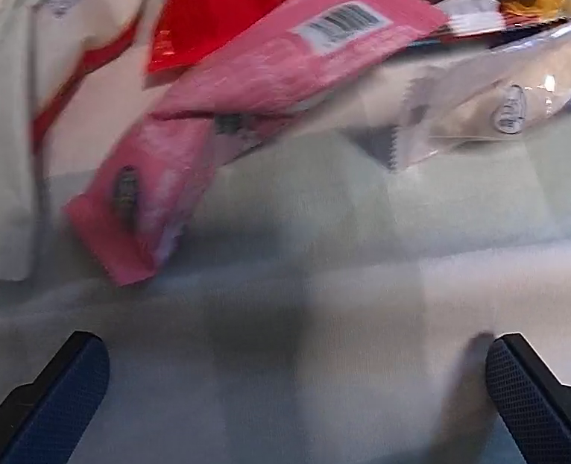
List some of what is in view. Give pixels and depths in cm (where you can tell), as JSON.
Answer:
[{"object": "clear bread packet", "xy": [525, 87]}, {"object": "white bag", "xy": [49, 57], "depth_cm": 13.3}, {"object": "pink packet", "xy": [235, 79], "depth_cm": 11.5}]

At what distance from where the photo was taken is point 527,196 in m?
0.138

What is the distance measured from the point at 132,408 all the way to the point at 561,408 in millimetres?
108

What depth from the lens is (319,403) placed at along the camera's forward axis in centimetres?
11.8

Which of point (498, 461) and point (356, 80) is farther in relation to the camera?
point (356, 80)

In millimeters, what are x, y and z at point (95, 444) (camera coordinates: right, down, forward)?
(-54, 61, 114)

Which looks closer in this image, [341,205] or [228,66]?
[228,66]

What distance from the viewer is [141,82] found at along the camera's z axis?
15.7 centimetres

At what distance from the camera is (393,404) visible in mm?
117

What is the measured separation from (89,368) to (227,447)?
0.138 ft

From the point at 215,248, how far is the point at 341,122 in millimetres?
58

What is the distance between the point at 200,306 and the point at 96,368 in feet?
0.114

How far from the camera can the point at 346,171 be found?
143 mm

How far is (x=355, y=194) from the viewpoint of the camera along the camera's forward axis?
14.0 cm

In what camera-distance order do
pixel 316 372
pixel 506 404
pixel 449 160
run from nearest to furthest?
pixel 506 404, pixel 316 372, pixel 449 160

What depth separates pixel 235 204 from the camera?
0.139 meters

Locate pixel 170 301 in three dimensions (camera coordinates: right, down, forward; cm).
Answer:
(-3.3, 2.0, 12.9)

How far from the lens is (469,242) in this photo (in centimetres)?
13.3
